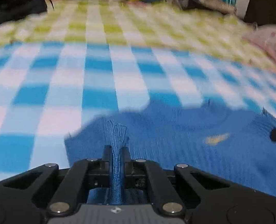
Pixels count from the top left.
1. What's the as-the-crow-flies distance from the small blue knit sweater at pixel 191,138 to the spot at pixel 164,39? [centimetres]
41.7
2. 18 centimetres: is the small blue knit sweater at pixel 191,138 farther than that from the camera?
Yes.
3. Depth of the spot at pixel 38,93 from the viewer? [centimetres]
27.0
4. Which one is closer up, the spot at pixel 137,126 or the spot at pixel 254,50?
spot at pixel 137,126
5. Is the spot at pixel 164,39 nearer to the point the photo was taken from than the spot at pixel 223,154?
No.
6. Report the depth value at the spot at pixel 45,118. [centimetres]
23.5
